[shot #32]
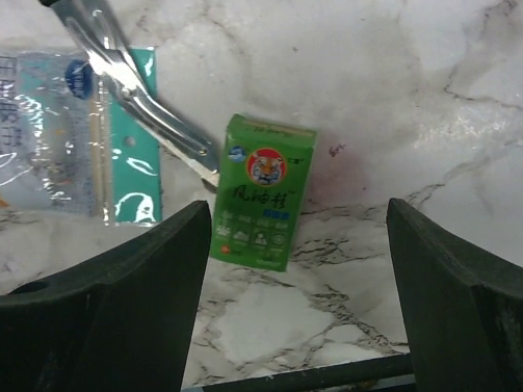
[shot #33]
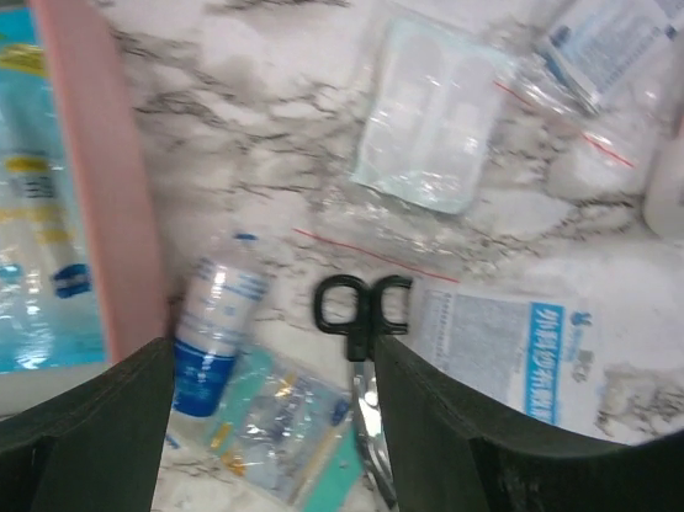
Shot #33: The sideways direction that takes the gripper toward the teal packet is left.
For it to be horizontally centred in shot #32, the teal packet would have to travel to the right.
